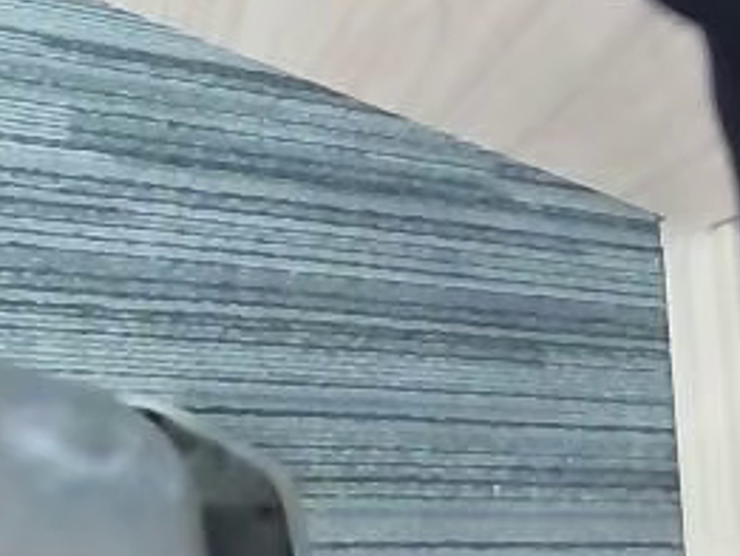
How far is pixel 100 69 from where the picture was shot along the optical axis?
1.573 feet

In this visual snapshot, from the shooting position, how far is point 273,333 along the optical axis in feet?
1.548

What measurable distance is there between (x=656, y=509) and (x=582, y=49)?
0.962 feet

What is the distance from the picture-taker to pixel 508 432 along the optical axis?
493mm

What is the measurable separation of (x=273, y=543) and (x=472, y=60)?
312 mm

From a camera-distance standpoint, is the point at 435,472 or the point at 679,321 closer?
the point at 435,472

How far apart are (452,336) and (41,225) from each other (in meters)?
0.224

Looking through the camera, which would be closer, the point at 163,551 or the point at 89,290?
the point at 163,551

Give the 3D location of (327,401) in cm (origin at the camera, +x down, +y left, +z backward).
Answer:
(6.2, 2.1, -47.2)

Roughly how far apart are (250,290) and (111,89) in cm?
13.4

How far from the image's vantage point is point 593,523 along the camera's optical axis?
496 mm

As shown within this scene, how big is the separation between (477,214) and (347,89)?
123mm

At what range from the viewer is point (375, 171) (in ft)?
1.654

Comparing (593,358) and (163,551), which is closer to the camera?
(163,551)

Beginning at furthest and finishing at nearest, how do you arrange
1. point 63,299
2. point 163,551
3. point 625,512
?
point 625,512
point 63,299
point 163,551

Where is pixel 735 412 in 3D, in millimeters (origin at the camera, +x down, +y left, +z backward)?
(75, -205, -477)

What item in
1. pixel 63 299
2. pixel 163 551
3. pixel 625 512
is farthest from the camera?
pixel 625 512

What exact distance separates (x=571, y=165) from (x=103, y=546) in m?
0.416

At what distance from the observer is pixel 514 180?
0.525m

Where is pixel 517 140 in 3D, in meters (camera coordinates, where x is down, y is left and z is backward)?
(-0.073, -0.078, -0.441)

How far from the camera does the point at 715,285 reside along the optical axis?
49.7 cm

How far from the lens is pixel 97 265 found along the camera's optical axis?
45.9 cm

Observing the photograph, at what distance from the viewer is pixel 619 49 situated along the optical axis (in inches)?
13.03
